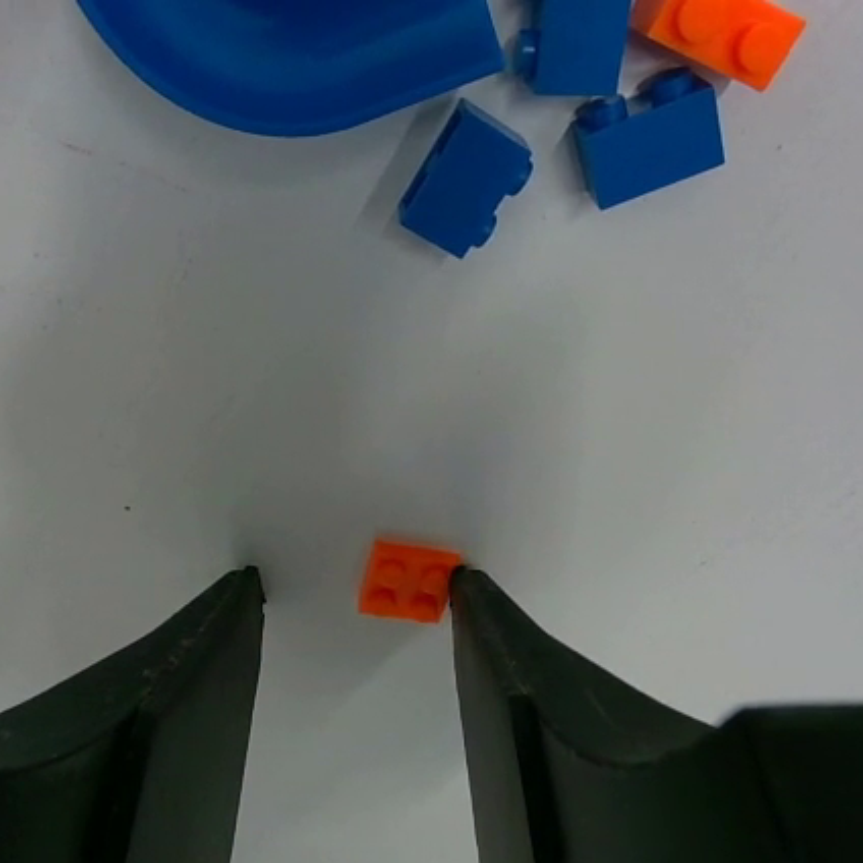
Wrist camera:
<question>If a robot used the blue lego seen at 642,143's position as its estimate of where the orange lego seen at 408,579 is, which way would that estimate be off in the image, right or left?
1: right
2: left</question>
<answer>1</answer>
<question>Imagine wiping the image blank with a sideways stroke beginning at the right border. Does the blue lego seen at 642,143 vanish ahead of the centre point?
1: no
2: yes</question>
<answer>2</answer>
<question>If the items were listed from top to bottom as they appear in the image, would the orange lego seen at 408,579 come before the blue lego seen at 642,143?
1: no
2: yes</question>
<answer>1</answer>
<question>In a Cartesian frame with y pointing up over the image, would subtracting the y of the orange lego seen at 408,579 from the y of the blue lego seen at 642,143 give a positive or negative number?
1: negative
2: positive</question>
<answer>2</answer>
<question>If the blue lego seen at 642,143 gets picked up only if it is not closer to the camera than the orange lego seen at 408,579, does the blue lego seen at 642,143 get picked up?
1: no
2: yes</question>
<answer>1</answer>
